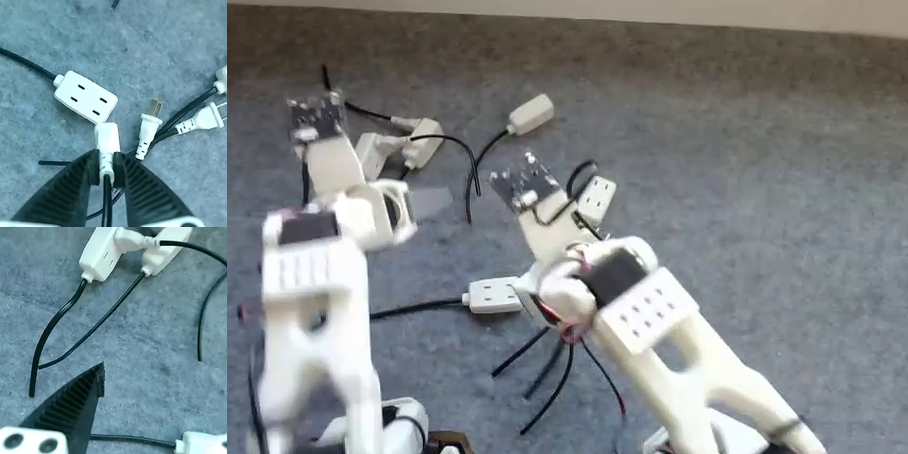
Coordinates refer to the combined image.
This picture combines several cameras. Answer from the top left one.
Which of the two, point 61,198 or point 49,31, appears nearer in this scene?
point 61,198

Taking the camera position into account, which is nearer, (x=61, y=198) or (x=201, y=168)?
(x=61, y=198)

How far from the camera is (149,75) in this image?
20.2cm

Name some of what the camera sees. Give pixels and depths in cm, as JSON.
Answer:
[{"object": "white socket block", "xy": [87, 97], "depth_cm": 18.7}, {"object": "brass-pronged plug", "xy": [149, 126], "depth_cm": 18.3}, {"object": "white plug", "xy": [106, 136], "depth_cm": 13.8}, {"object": "grey table", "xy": [17, 119], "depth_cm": 20.9}]

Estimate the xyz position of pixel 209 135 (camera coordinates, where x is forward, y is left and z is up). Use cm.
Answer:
(20.0, -8.6, -2.0)

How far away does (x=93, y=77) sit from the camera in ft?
0.672

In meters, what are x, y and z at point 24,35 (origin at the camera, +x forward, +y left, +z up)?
(0.208, 0.081, 0.071)

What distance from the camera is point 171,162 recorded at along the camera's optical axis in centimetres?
20.2

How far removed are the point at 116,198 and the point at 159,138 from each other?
68 mm

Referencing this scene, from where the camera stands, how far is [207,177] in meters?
0.201

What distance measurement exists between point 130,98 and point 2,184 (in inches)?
5.61

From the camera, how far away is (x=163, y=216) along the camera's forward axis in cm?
8.0

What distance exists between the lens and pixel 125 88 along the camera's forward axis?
203mm

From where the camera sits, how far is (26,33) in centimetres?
20.8

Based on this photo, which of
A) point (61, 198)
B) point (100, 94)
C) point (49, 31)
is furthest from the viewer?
point (49, 31)

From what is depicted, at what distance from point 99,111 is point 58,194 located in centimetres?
10.2

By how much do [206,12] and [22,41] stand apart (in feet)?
0.555

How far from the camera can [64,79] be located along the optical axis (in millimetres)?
188
